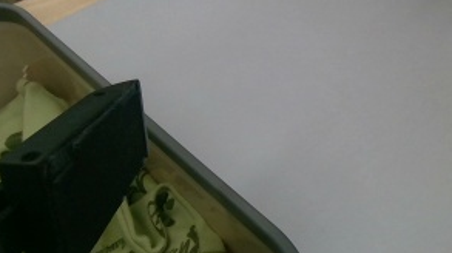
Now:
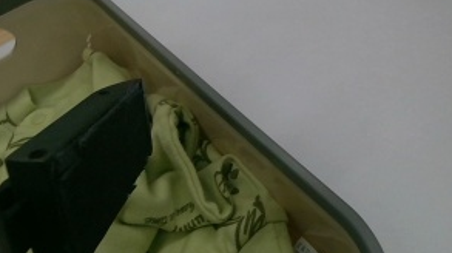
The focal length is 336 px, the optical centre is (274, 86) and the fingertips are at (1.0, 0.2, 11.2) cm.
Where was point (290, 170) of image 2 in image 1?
[224, 197]
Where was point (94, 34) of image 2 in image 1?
[31, 65]
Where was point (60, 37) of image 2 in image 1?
out of view
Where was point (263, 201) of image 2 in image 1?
[198, 231]
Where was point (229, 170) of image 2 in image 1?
[164, 200]
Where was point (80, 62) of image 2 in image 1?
[15, 94]
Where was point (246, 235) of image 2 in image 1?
out of view
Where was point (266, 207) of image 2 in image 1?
[201, 237]
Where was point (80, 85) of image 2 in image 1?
[12, 118]
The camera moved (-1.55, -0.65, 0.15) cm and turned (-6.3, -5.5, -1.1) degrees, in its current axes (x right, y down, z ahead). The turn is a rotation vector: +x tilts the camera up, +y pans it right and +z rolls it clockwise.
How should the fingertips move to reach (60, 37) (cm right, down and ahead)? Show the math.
Same point in image 1: out of view, so can't triangulate
Depth: about 23.7 cm
Right of the camera = (x - centre x) * depth / focal length = (60 - 274) * 23.7 / 336 = -15.1 cm
Down from the camera = (y - centre y) * depth / focal length = (37 - 86) * 23.7 / 336 = -3.5 cm
Offset = (right, down, depth) - fingertips = (-15.1, -3.5, 23.7) - (1.0, 0.2, 11.2) = (-16.1, -3.7, 12.5) cm
Would the fingertips close on that exact spot? no
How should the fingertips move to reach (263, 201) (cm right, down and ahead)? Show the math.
Same point in image 1: (198, 231)
Lens distortion: small
Without the rotation = (198, 231) rotated by (6.3, 5.5, 1.1) degrees = (231, 186)
Parallax in x = 231 - 263 = -32 px
Pixels from centre = 231 - 274 = -43 px
Depth = (focal length * move right - pixels from centre * move ahead) / parallax = (336 * (-1.55) - (-43) * 0.15) / (-32) = (-520.8 - (-6.45)) / (-32) = -514.35 / (-32) = 16.1 cm
Right of the camera = (x - centre x) * depth / focal length = (263 - 274) * 16.1 / 336 = -0.5 cm
Down from the camera = (y - centre y) * depth / focal length = (201 - 86) * 16.1 / 336 = 5.5 cm
Offset = (right, down, depth) - fingertips = (-0.5, 5.5, 16.1) - (1.0, 0.2, 11.2) = (-1.5, 5.3, 4.9) cm
Would the fingertips close on that exact spot? no
